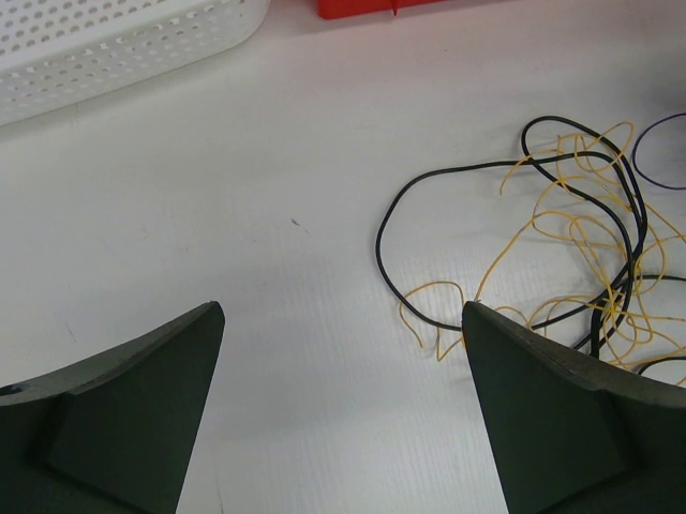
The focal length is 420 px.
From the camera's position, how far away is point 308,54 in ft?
1.096

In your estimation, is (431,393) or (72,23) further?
(72,23)

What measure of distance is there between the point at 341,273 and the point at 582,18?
0.938ft

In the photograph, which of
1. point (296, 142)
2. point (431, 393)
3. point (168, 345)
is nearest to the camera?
point (168, 345)

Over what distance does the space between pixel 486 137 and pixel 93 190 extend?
1.016ft

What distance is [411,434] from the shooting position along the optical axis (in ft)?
0.996

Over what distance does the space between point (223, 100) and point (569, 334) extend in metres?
0.321

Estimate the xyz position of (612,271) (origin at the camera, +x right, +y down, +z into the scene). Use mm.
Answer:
(212, 0, 307)

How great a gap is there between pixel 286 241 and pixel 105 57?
170 mm

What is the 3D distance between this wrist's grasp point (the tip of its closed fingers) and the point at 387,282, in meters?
0.168

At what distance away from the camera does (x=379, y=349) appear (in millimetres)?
310

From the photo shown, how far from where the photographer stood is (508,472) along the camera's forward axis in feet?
0.355

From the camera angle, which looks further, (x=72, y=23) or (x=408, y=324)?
(x=72, y=23)

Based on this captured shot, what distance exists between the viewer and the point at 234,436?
0.308m

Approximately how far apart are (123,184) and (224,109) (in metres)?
0.098

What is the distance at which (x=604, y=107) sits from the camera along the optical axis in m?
0.320

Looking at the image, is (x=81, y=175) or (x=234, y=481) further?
(x=81, y=175)

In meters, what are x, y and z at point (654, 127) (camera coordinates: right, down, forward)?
(0.254, -0.112, 0.317)

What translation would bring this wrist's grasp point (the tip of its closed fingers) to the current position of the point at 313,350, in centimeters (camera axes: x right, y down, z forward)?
(-1.1, 4.2, 16.2)

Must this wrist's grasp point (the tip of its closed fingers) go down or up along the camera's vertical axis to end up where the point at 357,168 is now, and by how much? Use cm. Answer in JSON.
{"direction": "up", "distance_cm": 9.6}

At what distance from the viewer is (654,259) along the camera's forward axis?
30.6 centimetres

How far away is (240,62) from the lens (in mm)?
336

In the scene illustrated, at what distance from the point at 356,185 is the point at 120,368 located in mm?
256

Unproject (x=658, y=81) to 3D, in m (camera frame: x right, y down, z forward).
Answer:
(0.261, -0.150, 0.320)

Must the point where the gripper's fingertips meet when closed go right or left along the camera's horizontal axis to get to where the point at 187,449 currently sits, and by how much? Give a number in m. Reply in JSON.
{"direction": "left", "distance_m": 0.039}

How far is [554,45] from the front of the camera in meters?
0.327

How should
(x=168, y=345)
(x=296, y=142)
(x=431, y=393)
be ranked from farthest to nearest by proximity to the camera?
(x=296, y=142), (x=431, y=393), (x=168, y=345)
